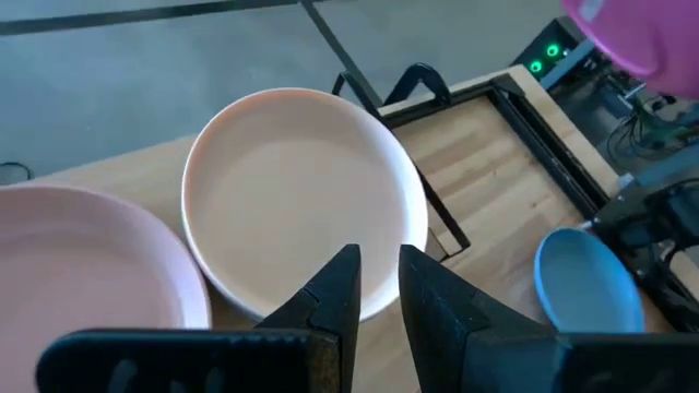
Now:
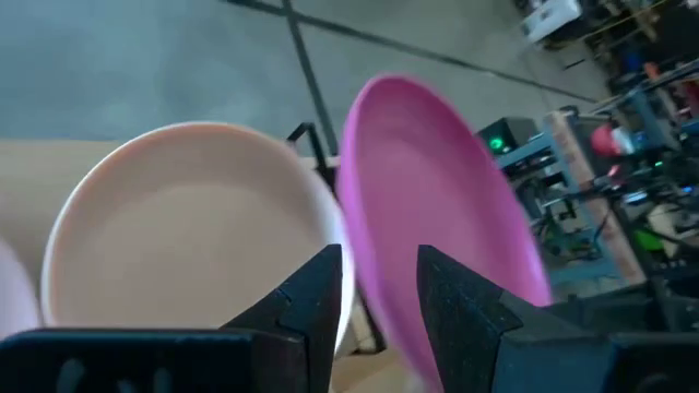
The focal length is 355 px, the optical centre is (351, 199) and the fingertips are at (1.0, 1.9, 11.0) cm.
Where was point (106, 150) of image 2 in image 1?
[193, 136]
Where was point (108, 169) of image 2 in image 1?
[203, 147]
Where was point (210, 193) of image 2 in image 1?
[284, 150]
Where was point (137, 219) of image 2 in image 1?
[235, 184]
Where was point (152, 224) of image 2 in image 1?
[247, 185]
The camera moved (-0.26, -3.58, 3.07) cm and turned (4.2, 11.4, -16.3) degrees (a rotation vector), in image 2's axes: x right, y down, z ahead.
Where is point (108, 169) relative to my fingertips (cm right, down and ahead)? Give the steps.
In image 1: (203, 147)
Lens distortion: small
With the camera's turn undone = (203, 147) rotated by (-4.2, -11.4, 16.3) degrees = (135, 115)
Parallax in y = 115 − 169 = -54 px
Pixels from centre = 115 − 199 = -84 px
Depth = (focal length × move down − pixels from centre × move ahead) / parallax = (355 × (-3.58) − (-84) × 3.07) / (-54) = (-1270.9 − (-257.88)) / (-54) = -1013.02 / (-54) = 18.8 cm
Right of the camera ≈ -13.1 cm
Down from the camera ≈ -1.6 cm
Offset = (right, down, depth) − fingertips = (-13.1, -1.6, 18.8) − (1.0, 1.9, 11.0) = (-14.1, -3.5, 7.8) cm
Between the fingers? no
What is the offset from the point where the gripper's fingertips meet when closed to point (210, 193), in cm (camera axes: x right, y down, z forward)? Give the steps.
In image 1: (284, 150)
Lens distortion: small
With the camera's turn undone = (284, 150) rotated by (-4.2, -11.4, 16.3) degrees = (223, 146)
Parallax in y = 146 − 193 = -47 px
Pixels from centre = 146 − 199 = -53 px
Depth = (focal length × move down − pixels from centre × move ahead) / parallax = (355 × (-3.58) − (-53) × 3.07) / (-47) = (-1270.9 − (-162.71)) / (-47) = -1108.19 / (-47) = 23.6 cm
Right of the camera = (x − centre x) × depth / focal length = (210 − 351) × 23.6 / 355 = -9.4 cm
Down from the camera = (y − centre y) × depth / focal length = (193 − 199) × 23.6 / 355 = -0.4 cm
Offset = (right, down, depth) − fingertips = (-9.4, -0.4, 23.6) − (1.0, 1.9, 11.0) = (-10.4, -2.3, 12.6) cm
Between the fingers? no
